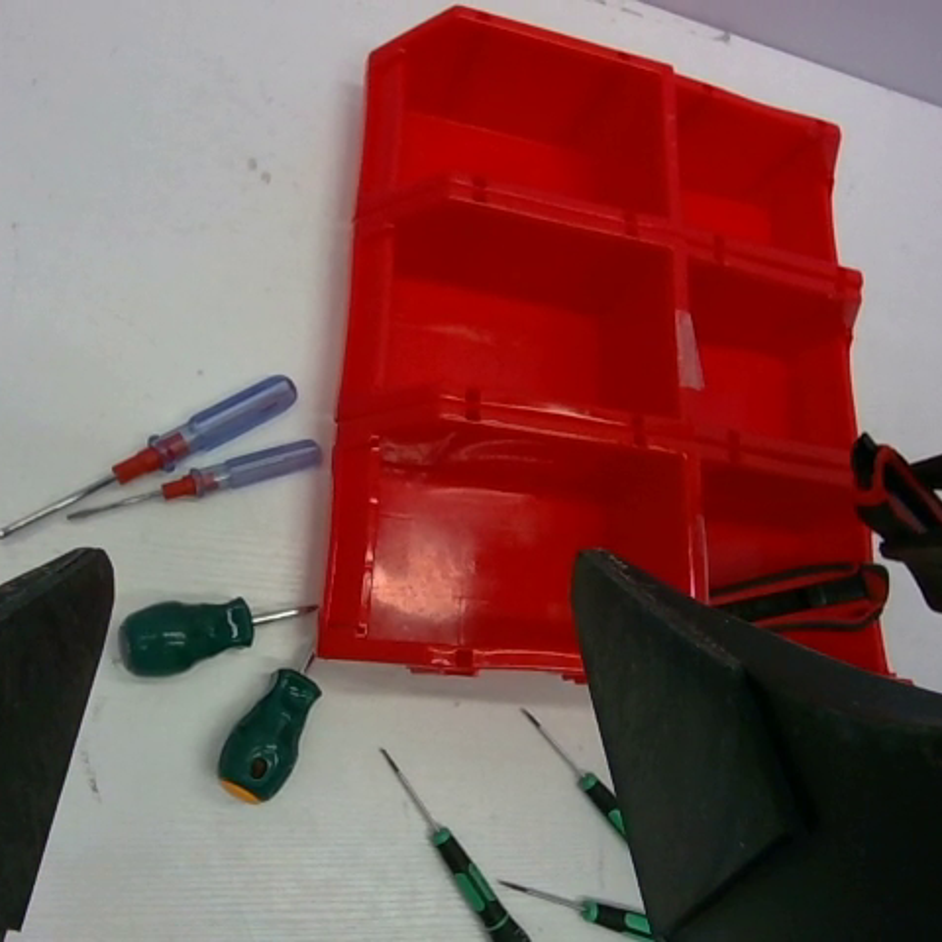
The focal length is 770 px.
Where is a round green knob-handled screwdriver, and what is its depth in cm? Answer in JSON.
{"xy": [260, 750], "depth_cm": 33.5}
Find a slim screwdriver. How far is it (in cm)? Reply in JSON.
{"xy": [587, 780], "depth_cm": 40.7}
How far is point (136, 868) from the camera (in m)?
0.34
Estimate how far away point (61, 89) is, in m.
0.42
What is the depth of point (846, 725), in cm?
6.5
